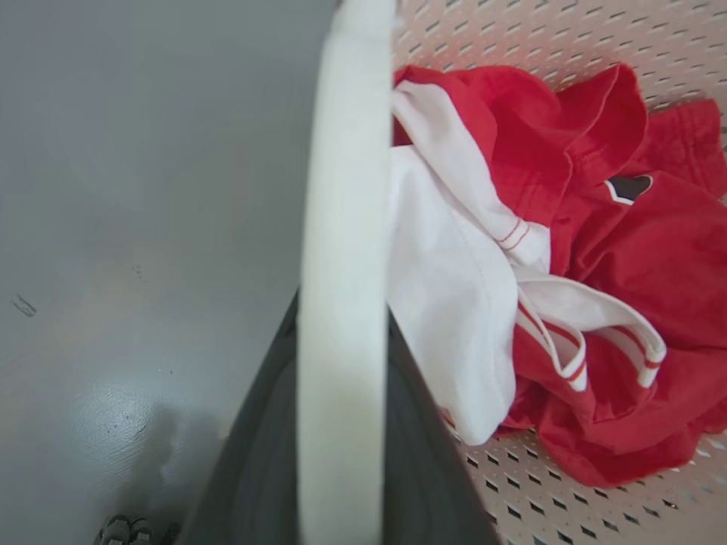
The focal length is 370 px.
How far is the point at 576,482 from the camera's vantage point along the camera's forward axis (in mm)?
178

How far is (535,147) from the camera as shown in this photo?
5.95 inches

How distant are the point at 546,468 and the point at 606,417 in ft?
0.162

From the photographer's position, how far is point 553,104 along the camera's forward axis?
15.8cm

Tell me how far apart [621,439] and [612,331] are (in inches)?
2.07

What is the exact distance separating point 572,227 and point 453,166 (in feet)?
0.284

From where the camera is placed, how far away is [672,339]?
18.6 centimetres

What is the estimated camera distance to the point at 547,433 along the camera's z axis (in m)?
0.172

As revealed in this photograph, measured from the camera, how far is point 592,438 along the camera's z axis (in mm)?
161

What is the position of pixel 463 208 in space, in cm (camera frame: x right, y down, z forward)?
(3.5, -2.3, 13.7)

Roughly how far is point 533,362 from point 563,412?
3.9 centimetres

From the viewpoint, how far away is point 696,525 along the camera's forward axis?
0.159 metres

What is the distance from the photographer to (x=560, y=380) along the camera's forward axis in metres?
0.141

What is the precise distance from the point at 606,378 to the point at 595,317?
0.085 feet

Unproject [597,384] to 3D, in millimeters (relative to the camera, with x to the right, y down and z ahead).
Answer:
(92, 44, 155)

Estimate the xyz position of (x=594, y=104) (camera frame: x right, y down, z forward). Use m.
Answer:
(0.092, -0.068, 0.153)

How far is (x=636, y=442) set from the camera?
171mm
